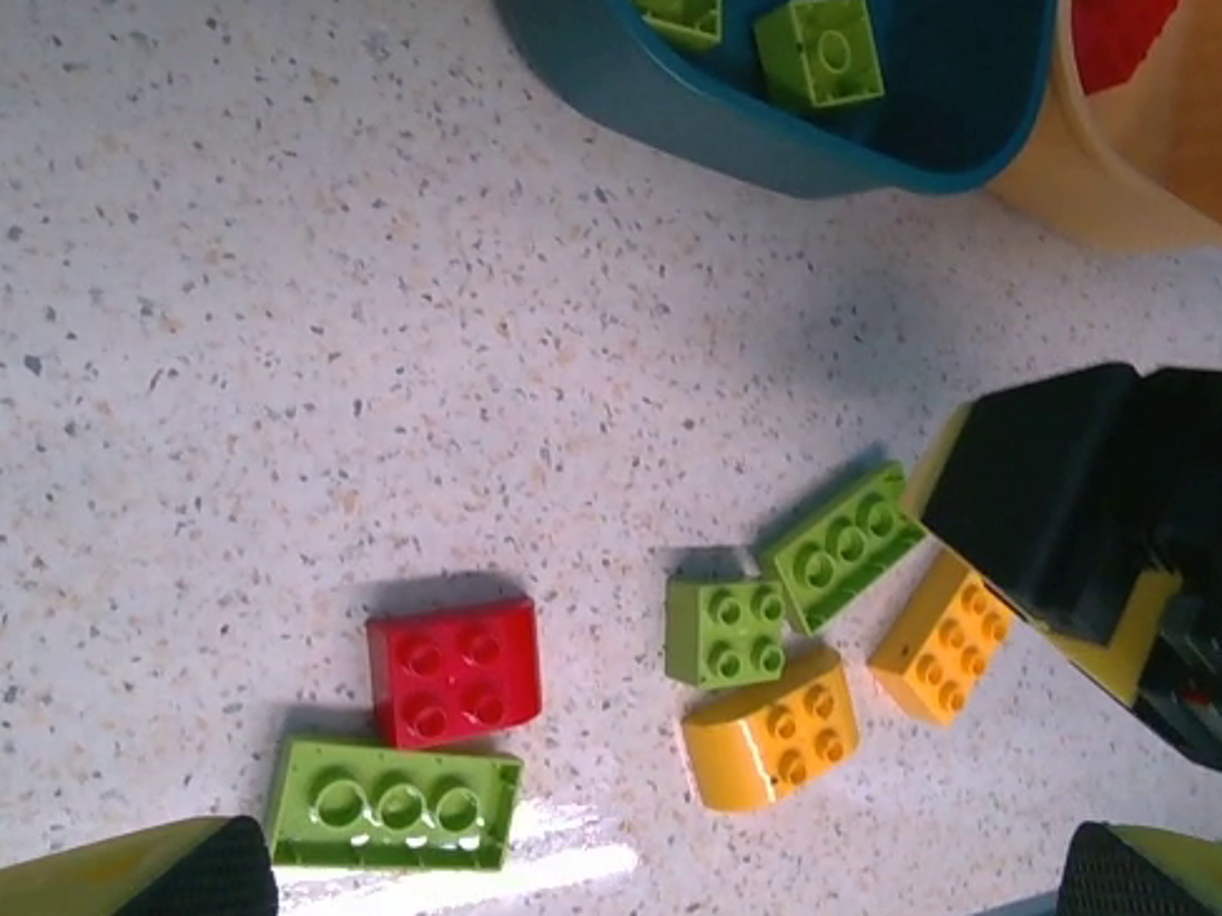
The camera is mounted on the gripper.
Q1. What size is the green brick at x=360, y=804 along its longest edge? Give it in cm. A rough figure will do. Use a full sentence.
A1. The overall length of the green brick at x=360, y=804 works out to 6cm.

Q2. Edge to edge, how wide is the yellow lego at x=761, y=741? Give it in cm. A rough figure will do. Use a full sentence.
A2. The yellow lego at x=761, y=741 is roughly 3cm across.

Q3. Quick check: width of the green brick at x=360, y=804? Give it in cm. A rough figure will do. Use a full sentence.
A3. To grasp the green brick at x=360, y=804, the gripper must open about 3cm.

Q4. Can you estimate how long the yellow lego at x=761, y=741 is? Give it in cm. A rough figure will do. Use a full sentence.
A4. The span of the yellow lego at x=761, y=741 along its longest direction is 6cm.

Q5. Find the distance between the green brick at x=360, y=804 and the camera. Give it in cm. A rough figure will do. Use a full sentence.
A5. The camera sees the green brick at x=360, y=804 at a depth of 25cm.

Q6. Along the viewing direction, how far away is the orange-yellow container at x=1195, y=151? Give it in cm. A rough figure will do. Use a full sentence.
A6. The z-distance from the camera to the orange-yellow container at x=1195, y=151 is 42cm.

